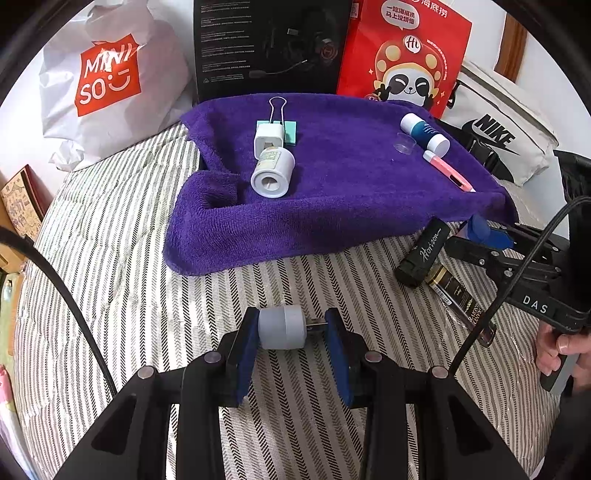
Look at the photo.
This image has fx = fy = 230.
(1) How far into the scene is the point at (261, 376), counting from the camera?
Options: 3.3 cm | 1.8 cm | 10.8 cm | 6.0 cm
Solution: 10.8 cm
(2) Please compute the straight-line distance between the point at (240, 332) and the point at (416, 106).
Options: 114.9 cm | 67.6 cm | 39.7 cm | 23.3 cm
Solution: 39.7 cm
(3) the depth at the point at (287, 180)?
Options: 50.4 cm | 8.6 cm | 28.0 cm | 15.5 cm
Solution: 15.5 cm
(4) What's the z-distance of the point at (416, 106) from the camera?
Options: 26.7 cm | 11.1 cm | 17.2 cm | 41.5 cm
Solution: 26.7 cm
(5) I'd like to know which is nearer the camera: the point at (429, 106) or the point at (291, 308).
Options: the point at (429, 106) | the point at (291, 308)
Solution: the point at (291, 308)
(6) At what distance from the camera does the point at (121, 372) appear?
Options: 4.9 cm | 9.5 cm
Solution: 9.5 cm
